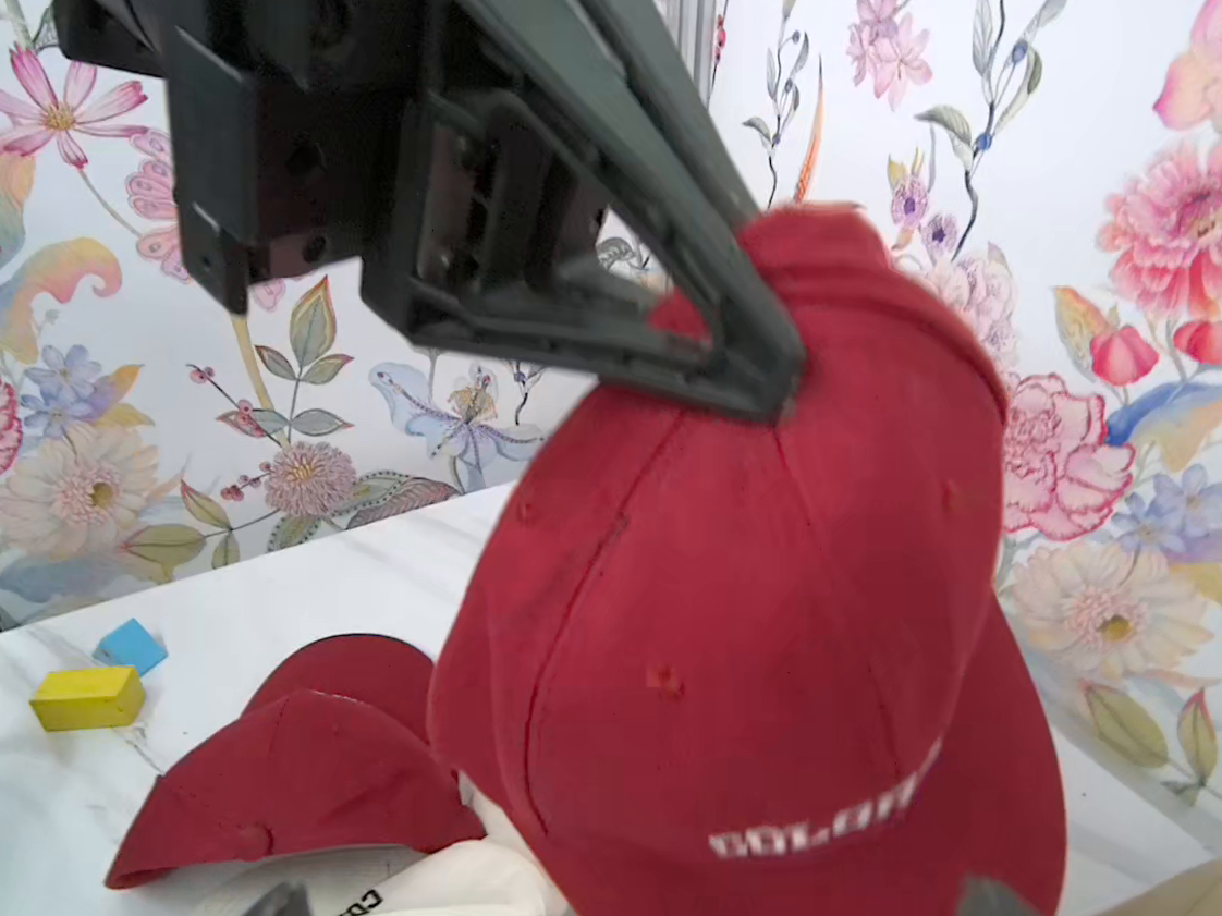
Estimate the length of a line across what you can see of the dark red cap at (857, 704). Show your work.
Real size ≈ 15.3 cm
Endpoints: (564, 423), (1057, 896)
Size in the image = √((1057 - 564)² + (896 - 423)²) = 683 px
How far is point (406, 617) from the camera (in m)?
0.648
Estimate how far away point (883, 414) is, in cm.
12.3
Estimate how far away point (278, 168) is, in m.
0.121
